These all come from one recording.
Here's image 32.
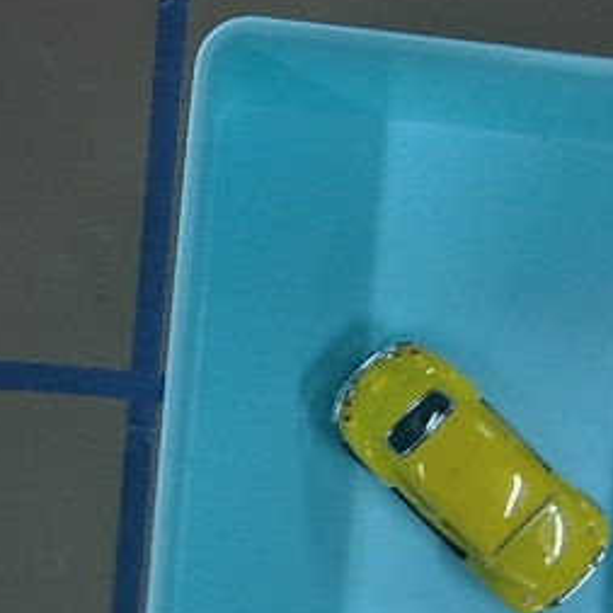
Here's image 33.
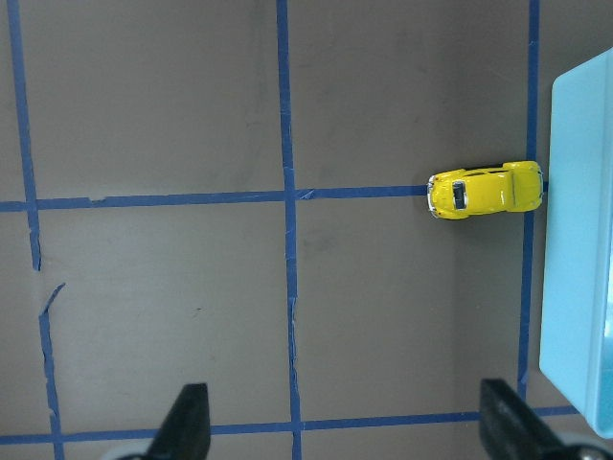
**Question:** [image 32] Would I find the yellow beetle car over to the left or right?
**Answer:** right

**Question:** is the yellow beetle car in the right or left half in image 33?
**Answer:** right

